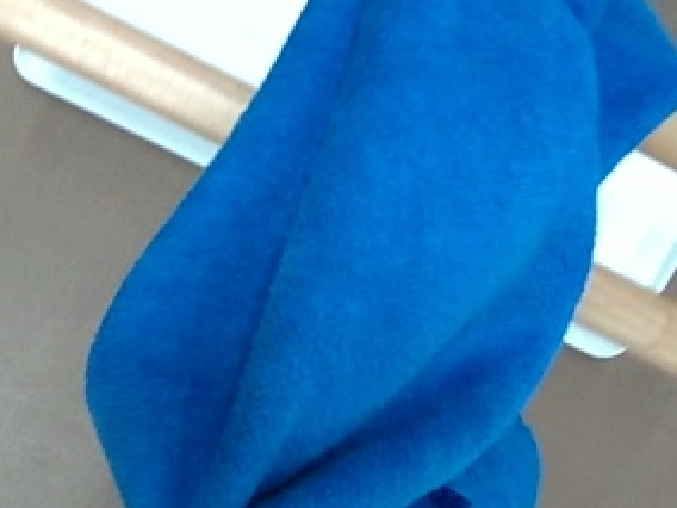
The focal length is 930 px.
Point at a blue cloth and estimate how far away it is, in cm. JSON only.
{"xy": [323, 354], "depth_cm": 14.7}
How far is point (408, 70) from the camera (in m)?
0.169
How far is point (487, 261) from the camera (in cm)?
16.1
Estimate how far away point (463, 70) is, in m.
0.172
